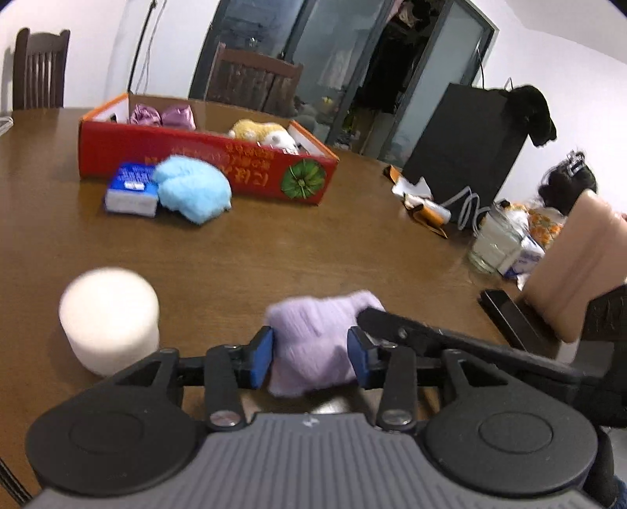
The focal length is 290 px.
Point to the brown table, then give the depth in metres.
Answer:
(314, 243), 0.316 metres

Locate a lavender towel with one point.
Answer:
[321,317]

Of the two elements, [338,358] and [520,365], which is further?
[338,358]

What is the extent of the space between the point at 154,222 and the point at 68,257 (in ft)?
0.303

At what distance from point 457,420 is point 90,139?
36.7cm

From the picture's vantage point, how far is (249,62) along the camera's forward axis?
103.2cm

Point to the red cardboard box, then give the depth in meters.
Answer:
(198, 153), 0.293 meters

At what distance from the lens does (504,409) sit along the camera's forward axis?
0.054 meters

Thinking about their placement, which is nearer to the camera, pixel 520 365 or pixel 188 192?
pixel 520 365

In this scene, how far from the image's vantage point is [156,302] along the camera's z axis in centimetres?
14.5

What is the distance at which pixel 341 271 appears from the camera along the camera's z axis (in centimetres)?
29.0

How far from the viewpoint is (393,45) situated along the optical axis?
2.170 meters

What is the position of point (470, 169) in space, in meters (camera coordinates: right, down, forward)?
(0.340, -0.199, 0.545)

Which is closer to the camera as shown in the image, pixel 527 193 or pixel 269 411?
pixel 269 411

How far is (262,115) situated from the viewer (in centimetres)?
49.6

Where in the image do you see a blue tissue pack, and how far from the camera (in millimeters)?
[131, 190], 225 millimeters

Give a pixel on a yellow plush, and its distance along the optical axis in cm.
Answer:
(263, 131), 46.5 cm

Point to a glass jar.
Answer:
(496, 243)

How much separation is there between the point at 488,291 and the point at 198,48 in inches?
77.41

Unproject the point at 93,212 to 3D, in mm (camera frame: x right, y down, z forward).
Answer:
(-209, -47, 219)

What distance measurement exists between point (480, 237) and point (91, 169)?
0.586 metres

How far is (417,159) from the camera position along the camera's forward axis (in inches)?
28.29

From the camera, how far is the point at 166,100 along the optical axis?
0.409m
